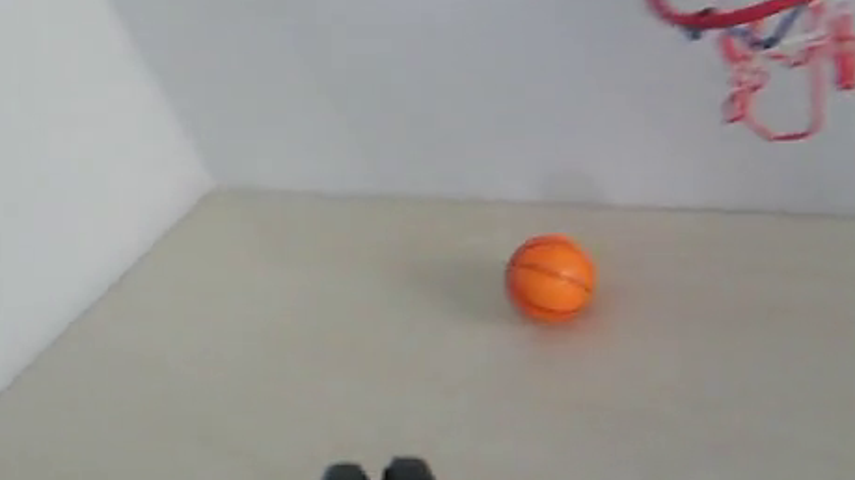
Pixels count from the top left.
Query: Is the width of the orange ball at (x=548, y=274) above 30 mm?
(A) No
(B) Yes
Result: B
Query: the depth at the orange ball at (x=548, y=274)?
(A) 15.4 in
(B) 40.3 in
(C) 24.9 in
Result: C
